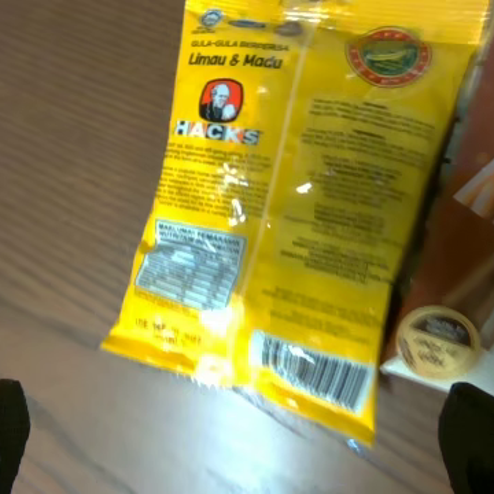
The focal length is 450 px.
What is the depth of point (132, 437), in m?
0.210
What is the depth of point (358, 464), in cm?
18.1
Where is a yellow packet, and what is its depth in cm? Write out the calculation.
Location: (319, 81)
Opposite edges: (166, 151), (414, 218)
Span in the image = √((414 - 166)² + (218 - 151)²) = 257 px
True span ≈ 9.5 cm
Depth = focal length × true span / span in the image = 450 × 9.5 / 257 = 16.6 cm
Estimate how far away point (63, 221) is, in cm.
21.6
